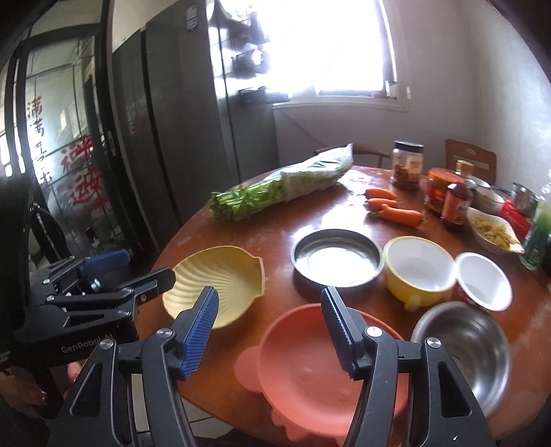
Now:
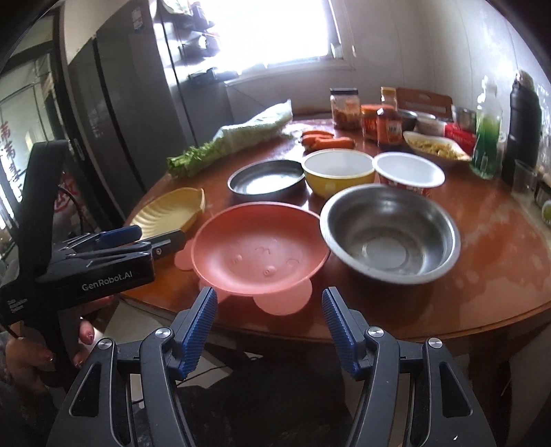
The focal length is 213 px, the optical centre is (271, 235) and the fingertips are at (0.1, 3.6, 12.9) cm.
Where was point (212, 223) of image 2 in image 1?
[283, 323]
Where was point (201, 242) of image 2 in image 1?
[268, 346]
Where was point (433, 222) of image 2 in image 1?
[496, 357]
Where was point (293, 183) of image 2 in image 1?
[371, 279]
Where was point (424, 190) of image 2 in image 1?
[496, 312]
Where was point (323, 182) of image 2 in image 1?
[409, 292]
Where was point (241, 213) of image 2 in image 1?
[317, 314]
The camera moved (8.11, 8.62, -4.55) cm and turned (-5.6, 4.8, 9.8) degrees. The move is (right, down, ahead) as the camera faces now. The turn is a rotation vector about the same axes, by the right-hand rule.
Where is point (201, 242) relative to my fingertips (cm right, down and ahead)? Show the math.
Match in image 1: (268, 346)
Lens distortion: too large to triangulate
Depth ~ 24.2 cm
Right of the camera ~ -8.3 cm
Down from the camera ~ 0.8 cm
From the fingertips = (right, down, depth) - fingertips = (-8.3, 0.8, 24.2) - (0.1, 3.6, 12.9) = (-8.4, -2.8, 11.3) cm
Between the fingers? no
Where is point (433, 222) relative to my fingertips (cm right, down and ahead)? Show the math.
Match in image 1: (496, 357)
Lens distortion: too large to triangulate
Depth ~ 18.5 cm
Right of the camera ~ 17.7 cm
Down from the camera ~ -1.4 cm
From the fingertips = (right, down, depth) - fingertips = (17.7, -1.4, 18.5) - (0.1, 3.6, 12.9) = (17.6, -5.0, 5.6) cm
Between the fingers? no
